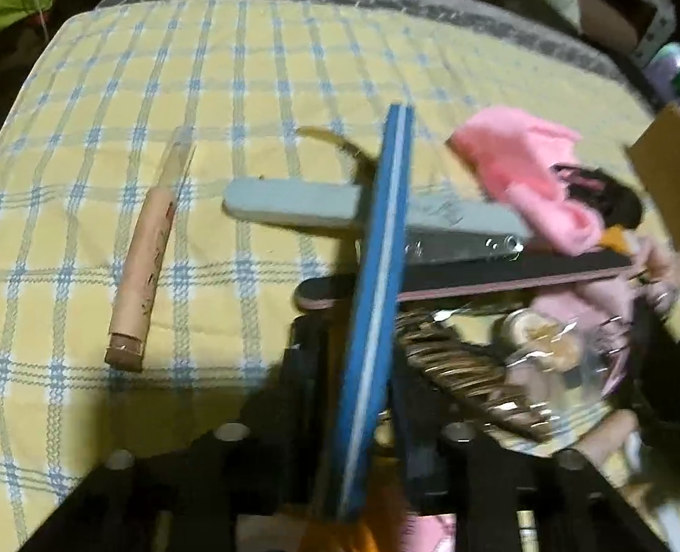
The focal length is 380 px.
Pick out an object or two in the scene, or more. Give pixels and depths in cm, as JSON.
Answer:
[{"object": "tan tube", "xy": [145, 262], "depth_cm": 13.9}, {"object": "brown comb", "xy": [469, 378], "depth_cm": 13.2}, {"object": "pink cloth", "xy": [517, 152], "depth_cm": 18.3}]

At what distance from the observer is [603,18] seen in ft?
2.786

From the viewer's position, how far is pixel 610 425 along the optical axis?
0.153m

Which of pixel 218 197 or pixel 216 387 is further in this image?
pixel 218 197

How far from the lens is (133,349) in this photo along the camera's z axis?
0.414 ft

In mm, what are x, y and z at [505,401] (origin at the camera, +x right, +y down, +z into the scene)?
(62, 48, 128)

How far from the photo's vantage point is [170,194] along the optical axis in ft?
0.516

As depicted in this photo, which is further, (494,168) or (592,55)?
(592,55)

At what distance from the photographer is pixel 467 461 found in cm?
6.7

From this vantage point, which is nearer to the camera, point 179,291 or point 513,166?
point 179,291

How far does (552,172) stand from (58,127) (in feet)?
0.936

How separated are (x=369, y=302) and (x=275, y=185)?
8.6 centimetres

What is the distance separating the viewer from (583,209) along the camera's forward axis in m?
0.164

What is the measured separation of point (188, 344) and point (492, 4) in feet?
3.560

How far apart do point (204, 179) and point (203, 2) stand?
0.721 ft

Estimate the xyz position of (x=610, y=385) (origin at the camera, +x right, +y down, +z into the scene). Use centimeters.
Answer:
(15.3, 6.4, 16.8)

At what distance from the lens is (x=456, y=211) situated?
0.557ft

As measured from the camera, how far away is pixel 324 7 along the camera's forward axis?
0.284 meters
